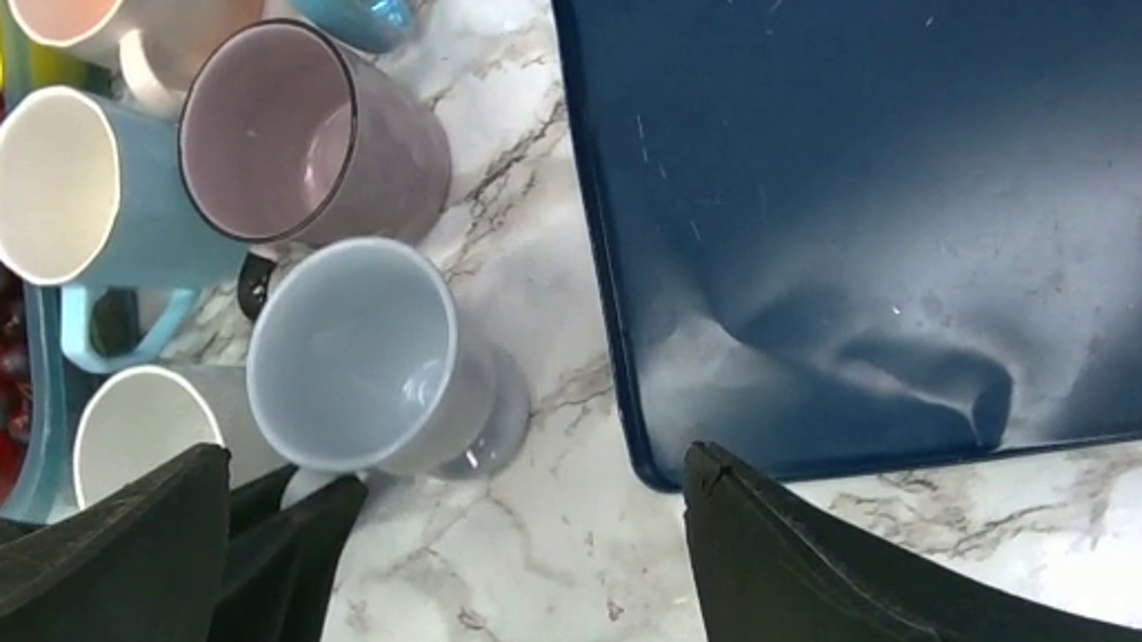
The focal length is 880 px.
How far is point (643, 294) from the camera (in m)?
0.365
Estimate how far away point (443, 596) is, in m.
0.405
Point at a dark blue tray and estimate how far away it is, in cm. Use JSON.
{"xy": [876, 47], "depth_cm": 33.0}
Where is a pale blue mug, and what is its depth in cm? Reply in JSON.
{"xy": [136, 225], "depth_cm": 35.3}
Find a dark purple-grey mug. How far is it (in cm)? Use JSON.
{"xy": [303, 147], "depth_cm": 42.0}
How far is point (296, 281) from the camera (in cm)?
32.3
